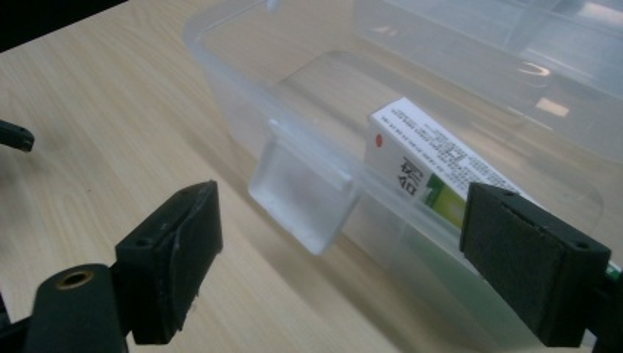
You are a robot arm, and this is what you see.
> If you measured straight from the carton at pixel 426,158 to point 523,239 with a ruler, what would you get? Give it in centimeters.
9.7
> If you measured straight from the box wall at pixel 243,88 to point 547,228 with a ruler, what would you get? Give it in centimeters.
18.0
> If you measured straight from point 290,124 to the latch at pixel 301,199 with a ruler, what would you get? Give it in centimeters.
4.5
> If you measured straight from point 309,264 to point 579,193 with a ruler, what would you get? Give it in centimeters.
22.7
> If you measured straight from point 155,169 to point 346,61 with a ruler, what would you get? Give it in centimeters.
23.6
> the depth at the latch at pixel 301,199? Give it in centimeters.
19.2
